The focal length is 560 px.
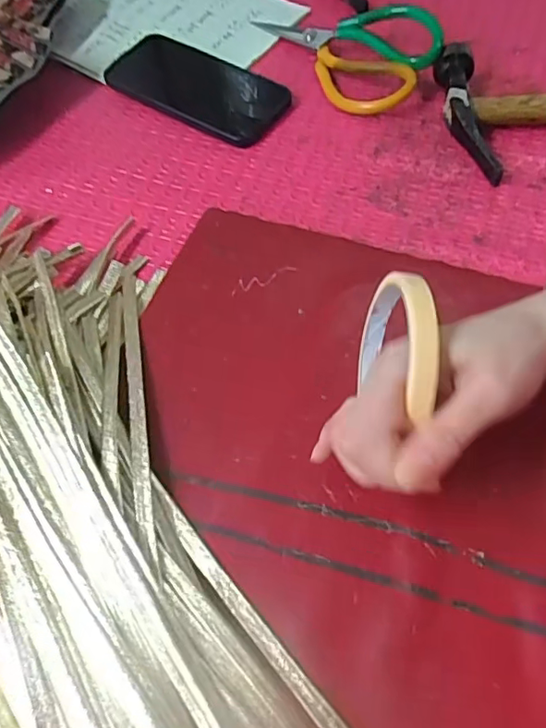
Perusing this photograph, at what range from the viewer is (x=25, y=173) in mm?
483

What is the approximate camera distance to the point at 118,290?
394mm

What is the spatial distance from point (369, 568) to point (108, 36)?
1.840 ft

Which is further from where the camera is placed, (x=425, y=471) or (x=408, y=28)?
(x=408, y=28)

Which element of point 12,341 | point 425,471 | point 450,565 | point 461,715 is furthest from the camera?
point 12,341

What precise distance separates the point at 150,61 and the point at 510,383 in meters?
0.468

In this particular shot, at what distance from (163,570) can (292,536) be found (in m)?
0.067

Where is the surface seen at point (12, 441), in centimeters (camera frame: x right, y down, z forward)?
(-13.7, 4.1, 30.5)

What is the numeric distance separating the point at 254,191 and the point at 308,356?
17.0 cm

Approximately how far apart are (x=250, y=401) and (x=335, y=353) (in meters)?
0.061

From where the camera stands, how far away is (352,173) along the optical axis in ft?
1.486

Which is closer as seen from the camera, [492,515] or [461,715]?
[461,715]

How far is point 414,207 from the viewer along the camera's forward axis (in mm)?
428

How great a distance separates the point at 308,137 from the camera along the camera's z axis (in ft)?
1.566

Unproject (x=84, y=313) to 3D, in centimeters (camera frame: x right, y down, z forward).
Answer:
(-12.5, -3.3, 38.3)

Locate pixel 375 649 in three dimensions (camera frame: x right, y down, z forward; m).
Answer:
(0.048, 0.135, 0.259)

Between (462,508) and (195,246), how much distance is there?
9.90 inches

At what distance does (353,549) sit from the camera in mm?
285

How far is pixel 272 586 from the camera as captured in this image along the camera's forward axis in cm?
27.8

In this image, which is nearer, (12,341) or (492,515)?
(492,515)

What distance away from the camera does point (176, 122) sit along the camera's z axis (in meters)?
0.503

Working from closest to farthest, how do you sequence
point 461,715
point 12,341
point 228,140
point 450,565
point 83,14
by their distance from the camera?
point 461,715 < point 450,565 < point 12,341 < point 228,140 < point 83,14

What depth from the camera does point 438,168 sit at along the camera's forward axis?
1.462ft
